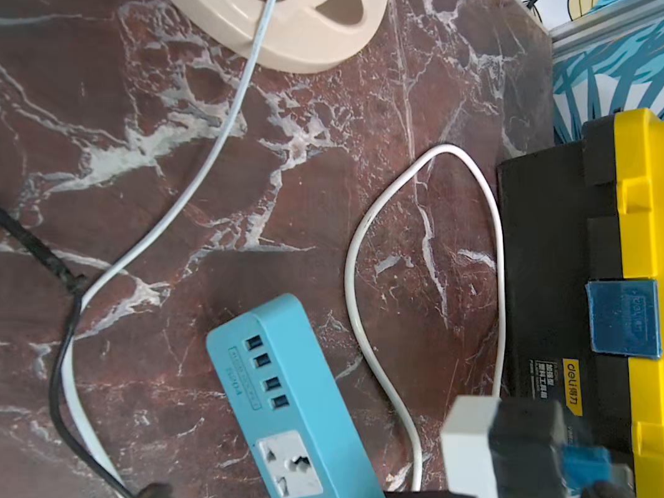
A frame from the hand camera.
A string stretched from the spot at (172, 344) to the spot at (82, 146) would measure 10 centimeters.
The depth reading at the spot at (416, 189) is 38 centimeters.
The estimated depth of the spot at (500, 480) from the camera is 15 centimeters.
